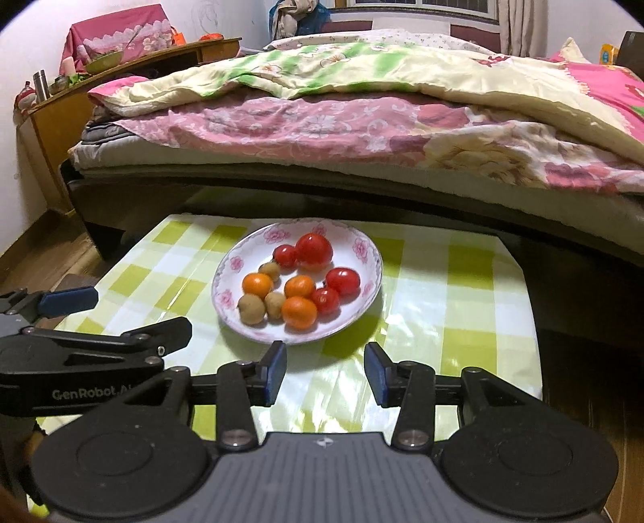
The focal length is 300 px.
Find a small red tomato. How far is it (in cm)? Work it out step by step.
Position in the image: (325, 298)
Opposite edges: (318, 288), (334, 312)
Size in pixels = √((334 - 318)² + (312 - 288)²) = 29 px
Physical size ≈ 2.8 cm
Depth = focal length · physical size / size in pixels = 300 · 2.8 / 29 = 29.0 cm
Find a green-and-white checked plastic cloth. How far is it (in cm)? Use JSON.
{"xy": [453, 305], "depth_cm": 29.4}
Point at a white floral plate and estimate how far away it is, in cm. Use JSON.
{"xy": [354, 249], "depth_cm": 34.3}
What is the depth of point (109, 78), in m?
0.840
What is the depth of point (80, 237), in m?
0.989
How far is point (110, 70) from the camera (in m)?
0.799
